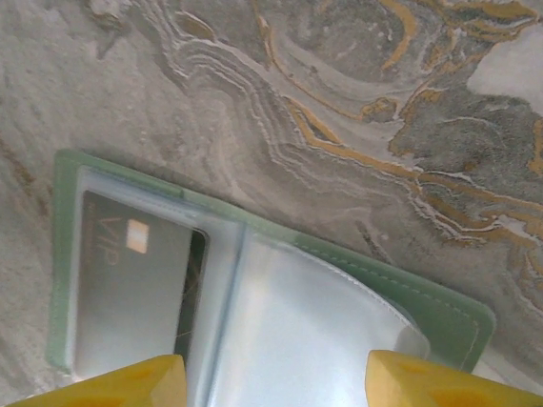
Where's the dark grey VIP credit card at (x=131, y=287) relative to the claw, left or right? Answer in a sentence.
Relative to the gripper, the dark grey VIP credit card at (x=131, y=287) is on the left.

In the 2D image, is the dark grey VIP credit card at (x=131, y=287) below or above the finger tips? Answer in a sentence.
The dark grey VIP credit card at (x=131, y=287) appears above the finger tips in the 2D image.

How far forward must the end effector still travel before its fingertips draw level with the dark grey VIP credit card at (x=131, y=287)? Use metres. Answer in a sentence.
The axial distance from the jaws to the dark grey VIP credit card at (x=131, y=287) is 0.052 m.

